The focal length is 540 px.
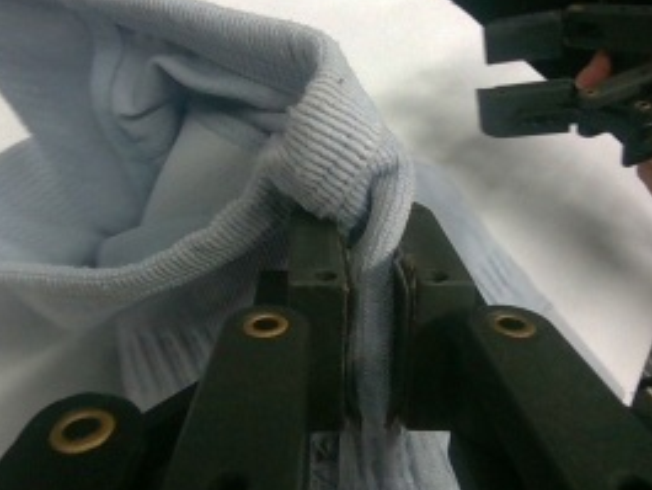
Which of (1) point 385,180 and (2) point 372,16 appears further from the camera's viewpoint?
(2) point 372,16

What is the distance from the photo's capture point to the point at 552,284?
0.990ft

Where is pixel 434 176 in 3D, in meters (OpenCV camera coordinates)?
(0.062, -0.040, 0.308)

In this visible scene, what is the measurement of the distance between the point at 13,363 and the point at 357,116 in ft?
0.491

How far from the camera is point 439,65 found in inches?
14.80

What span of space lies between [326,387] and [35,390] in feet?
0.445

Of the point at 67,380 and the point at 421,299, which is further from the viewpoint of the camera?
the point at 67,380

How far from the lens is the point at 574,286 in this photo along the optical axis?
12.10 inches

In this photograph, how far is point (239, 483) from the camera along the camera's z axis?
50 mm

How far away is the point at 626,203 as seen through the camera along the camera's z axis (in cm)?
37.6

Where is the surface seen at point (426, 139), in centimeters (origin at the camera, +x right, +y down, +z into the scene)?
(6.1, -6.5, 32.6)

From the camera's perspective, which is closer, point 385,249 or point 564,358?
point 564,358

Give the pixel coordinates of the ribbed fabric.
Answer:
(33, 212)

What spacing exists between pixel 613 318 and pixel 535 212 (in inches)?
2.91

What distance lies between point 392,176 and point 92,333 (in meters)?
0.141

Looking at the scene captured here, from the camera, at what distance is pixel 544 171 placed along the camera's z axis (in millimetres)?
357

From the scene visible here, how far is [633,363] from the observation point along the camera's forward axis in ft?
0.966

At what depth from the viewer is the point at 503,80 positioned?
40.0 cm
